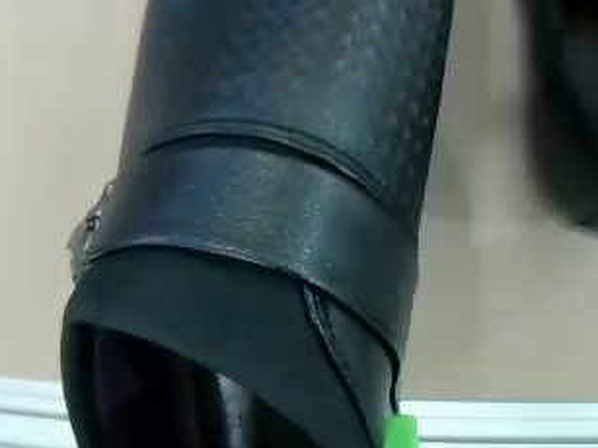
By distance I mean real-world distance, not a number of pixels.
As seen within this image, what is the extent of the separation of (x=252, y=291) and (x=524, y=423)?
1.270 ft

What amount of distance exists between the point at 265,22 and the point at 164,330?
60 mm

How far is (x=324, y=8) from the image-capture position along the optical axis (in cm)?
13.1

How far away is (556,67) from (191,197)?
14.8 centimetres

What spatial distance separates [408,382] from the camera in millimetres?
314

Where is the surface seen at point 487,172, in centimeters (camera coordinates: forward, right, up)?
(29.9, 8.1, 2.3)

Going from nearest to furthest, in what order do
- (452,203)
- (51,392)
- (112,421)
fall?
(112,421), (452,203), (51,392)

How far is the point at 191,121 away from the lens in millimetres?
126

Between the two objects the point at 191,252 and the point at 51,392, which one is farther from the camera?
the point at 51,392

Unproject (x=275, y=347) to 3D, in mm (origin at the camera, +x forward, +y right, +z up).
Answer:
(111, -4, -19)

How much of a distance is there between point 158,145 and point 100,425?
2.24 inches

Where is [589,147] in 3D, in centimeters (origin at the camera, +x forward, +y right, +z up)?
(21.1, 9.2, 2.5)

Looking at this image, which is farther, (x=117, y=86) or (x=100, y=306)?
(x=117, y=86)

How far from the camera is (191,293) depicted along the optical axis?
0.366ft

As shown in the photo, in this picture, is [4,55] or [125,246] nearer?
[125,246]

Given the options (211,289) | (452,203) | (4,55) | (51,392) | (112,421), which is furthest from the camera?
(51,392)

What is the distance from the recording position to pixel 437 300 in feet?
1.013

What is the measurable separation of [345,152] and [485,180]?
18.8 cm

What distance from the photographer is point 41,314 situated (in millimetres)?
343

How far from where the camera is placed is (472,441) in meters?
0.451

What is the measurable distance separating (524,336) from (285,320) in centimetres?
22.0

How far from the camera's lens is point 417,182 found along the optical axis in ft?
0.461

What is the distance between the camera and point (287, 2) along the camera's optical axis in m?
0.131
